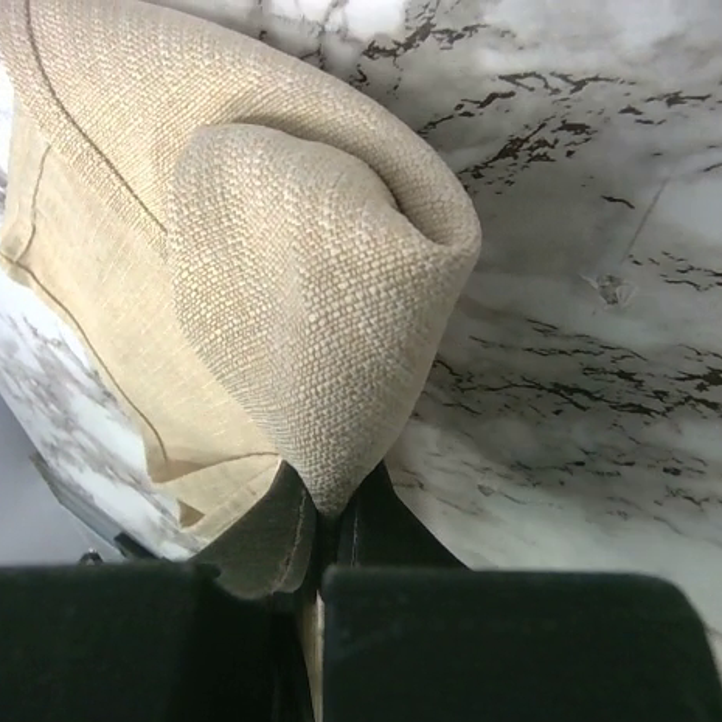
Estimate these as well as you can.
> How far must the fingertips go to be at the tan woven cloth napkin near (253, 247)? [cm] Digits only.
6.6
